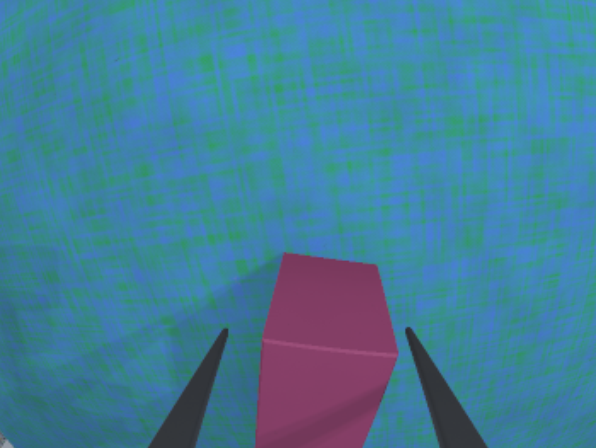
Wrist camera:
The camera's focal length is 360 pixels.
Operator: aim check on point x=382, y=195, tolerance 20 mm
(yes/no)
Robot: no
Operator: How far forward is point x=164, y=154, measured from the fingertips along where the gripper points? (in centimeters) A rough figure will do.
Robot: 5 cm
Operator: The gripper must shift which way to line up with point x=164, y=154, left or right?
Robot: left
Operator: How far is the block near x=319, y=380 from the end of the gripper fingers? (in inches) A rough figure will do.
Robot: 1 in
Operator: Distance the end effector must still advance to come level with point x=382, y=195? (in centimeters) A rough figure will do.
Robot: 5 cm
